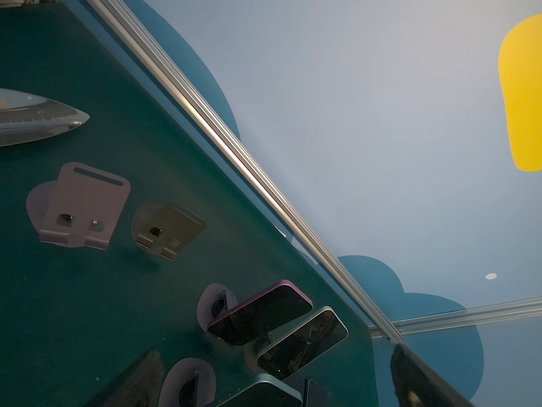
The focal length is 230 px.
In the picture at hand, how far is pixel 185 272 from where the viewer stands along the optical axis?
0.362 meters

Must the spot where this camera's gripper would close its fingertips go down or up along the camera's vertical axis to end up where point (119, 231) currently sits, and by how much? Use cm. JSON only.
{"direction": "up", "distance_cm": 2.3}

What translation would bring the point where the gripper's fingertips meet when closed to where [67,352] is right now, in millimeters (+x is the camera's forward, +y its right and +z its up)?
(139, -212, -83)

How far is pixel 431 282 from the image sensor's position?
25.21 inches

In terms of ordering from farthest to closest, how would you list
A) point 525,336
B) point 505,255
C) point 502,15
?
point 525,336, point 505,255, point 502,15

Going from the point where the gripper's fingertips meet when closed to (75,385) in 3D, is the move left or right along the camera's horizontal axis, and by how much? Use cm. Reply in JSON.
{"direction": "left", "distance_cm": 20.1}

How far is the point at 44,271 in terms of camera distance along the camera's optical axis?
0.243 metres

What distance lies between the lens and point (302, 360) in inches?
13.50

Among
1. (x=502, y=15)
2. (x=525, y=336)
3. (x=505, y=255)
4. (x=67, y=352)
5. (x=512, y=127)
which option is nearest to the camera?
(x=67, y=352)

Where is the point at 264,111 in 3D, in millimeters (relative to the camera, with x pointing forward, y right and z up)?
(447, -13, 159)

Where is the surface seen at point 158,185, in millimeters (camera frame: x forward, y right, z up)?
(392, -190, 26)

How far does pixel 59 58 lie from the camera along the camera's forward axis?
36.0cm

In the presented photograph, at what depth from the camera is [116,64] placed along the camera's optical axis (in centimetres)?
43.3

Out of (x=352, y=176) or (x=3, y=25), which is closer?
(x=3, y=25)

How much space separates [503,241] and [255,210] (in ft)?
1.939

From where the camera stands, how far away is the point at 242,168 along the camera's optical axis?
1.579 feet

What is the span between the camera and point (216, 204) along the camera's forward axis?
47.6 cm

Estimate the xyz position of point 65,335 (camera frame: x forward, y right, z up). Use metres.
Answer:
(0.232, -0.216, -0.129)

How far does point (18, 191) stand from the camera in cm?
25.9

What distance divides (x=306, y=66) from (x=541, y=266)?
714mm

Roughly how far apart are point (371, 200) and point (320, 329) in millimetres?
304

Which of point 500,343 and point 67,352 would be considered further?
point 500,343

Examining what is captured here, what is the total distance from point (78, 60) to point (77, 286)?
32.6cm

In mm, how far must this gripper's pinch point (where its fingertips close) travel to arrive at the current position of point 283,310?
215

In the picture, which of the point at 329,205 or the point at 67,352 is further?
the point at 329,205

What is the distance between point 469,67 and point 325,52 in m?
0.210

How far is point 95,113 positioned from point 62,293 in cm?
24.9
